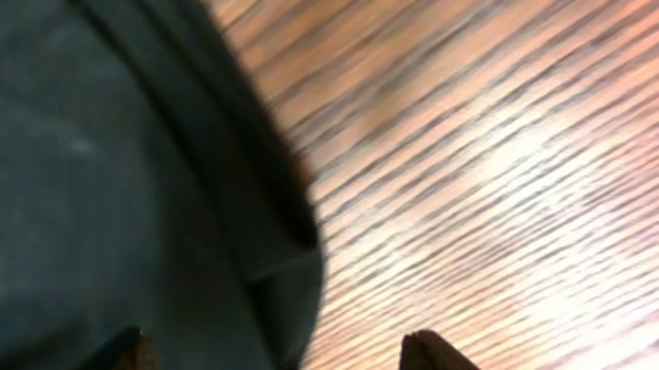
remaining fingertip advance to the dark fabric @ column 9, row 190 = 0.04 meters.
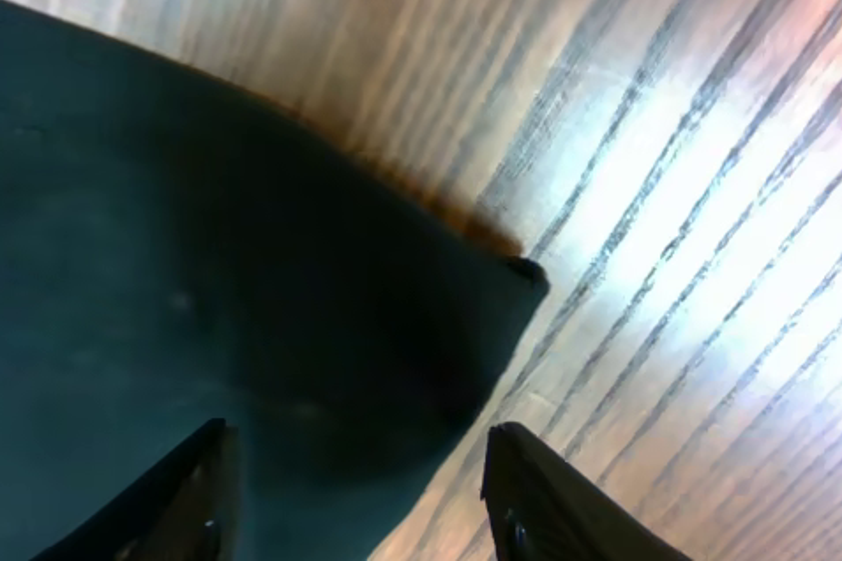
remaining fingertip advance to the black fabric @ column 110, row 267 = 0.02 meters.
